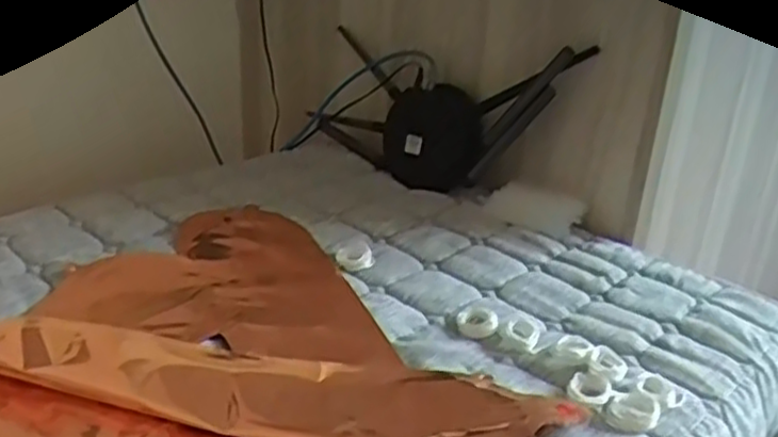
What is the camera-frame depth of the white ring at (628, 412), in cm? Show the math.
Edges: (603, 412), (661, 411)
Actual span across the line of sight: about 3.8 cm
Span in the image = sqrt((661 - 603)^2 + (412 - 411)^2) = 58 px
Focal length: about 760 px
Distance from the camera = focal length * actual span / span in the image = 760 * 3.8 / 58 = 49.8 cm
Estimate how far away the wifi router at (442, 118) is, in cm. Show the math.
Edges: (336, 28), (599, 48)
Actual span across the line of sight: about 28.1 cm
Span in the image = sqrt((599 - 336)^2 + (48 - 28)^2) = 264 px
Distance from the camera = focal length * actual span / span in the image = 760 * 28.1 / 264 = 80.9 cm
